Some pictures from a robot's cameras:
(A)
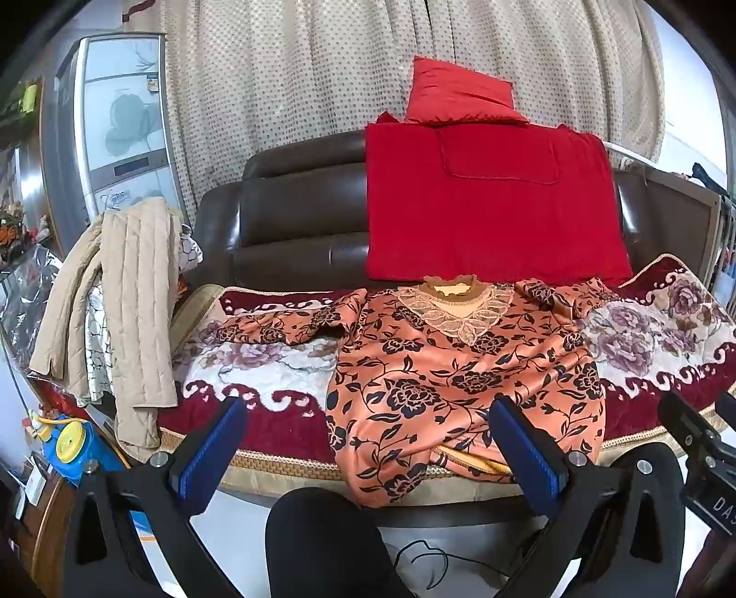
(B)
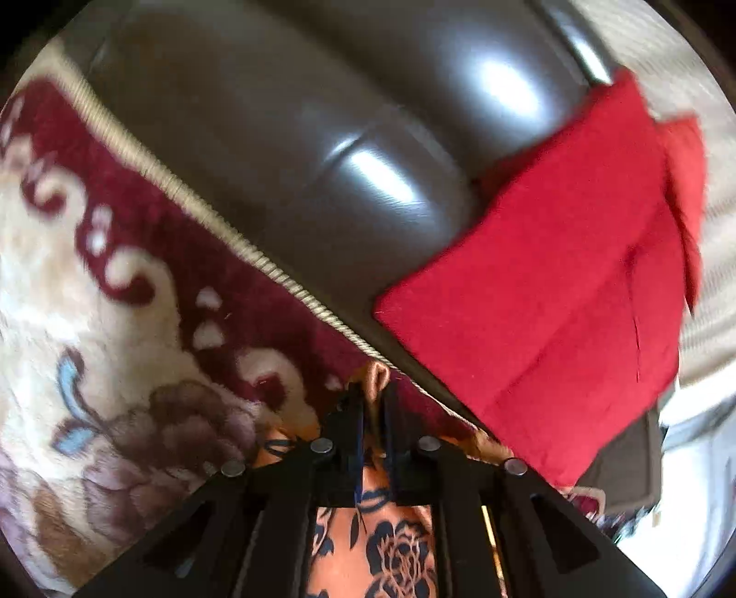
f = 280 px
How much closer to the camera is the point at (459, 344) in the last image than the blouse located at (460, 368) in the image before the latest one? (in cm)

17.1 cm.

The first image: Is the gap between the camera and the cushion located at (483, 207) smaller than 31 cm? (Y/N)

N.

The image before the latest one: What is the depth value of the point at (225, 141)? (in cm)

96.9 cm.

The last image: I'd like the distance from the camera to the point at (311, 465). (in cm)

7.0 cm.

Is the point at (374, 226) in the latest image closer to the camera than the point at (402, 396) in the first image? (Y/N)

Y.

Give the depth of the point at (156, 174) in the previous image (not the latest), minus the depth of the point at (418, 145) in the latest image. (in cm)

68.9 cm.

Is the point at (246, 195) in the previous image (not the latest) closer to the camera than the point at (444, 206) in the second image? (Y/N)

N.

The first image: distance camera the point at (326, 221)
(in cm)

86.5 cm.

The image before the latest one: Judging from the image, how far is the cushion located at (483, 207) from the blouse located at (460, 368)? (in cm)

53.5 cm.

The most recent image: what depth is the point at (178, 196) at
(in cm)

16.3 cm.

